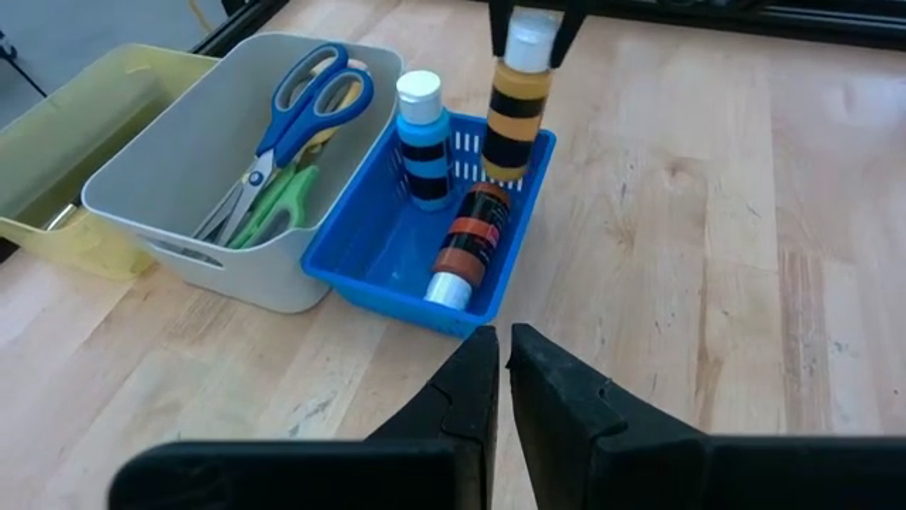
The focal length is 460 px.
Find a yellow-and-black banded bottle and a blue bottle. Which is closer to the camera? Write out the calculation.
Yellow-and-black banded bottle: at (524, 75), depth ≈ 24.9 cm
Blue bottle: at (422, 119), depth ≈ 28.1 cm
Compare the depths: 24.9 < 28.1
Answer: yellow-and-black banded bottle
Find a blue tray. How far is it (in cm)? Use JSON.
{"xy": [373, 250], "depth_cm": 32.0}
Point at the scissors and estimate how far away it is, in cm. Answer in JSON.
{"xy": [313, 111], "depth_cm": 32.2}
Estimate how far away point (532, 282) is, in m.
0.308
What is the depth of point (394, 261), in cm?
32.1
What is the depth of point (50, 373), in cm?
28.6
